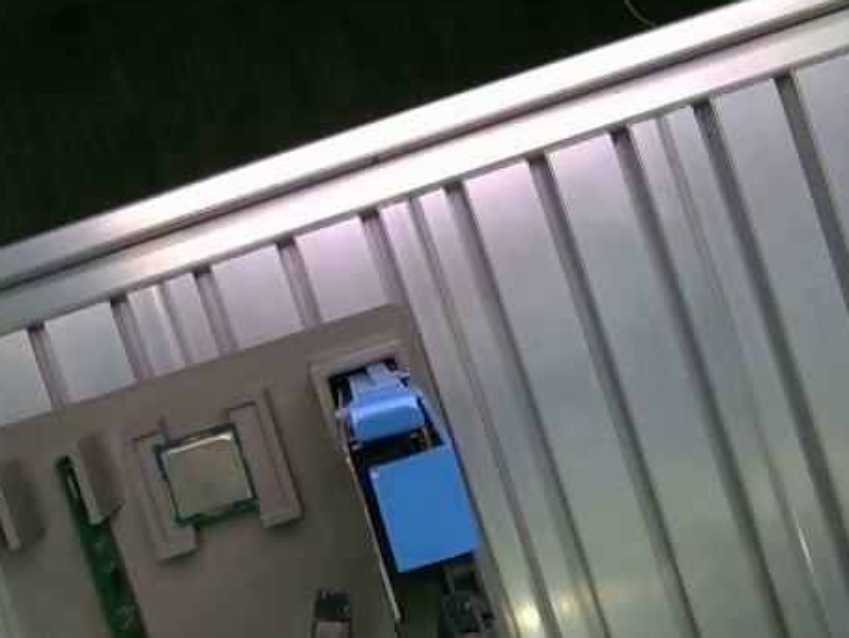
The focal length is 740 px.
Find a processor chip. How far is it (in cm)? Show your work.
Pixel: (202, 466)
Edges: (193, 436), (217, 515)
Apparent size = sqrt((217 - 193)**2 + (515 - 436)**2) = 83 px
Physical size ~ 3.5 cm
Distance = focal length * physical size / apparent size = 740 * 3.5 / 83 = 31.2 cm
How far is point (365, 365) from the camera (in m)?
0.293
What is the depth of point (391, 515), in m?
0.176
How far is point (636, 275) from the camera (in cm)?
33.4
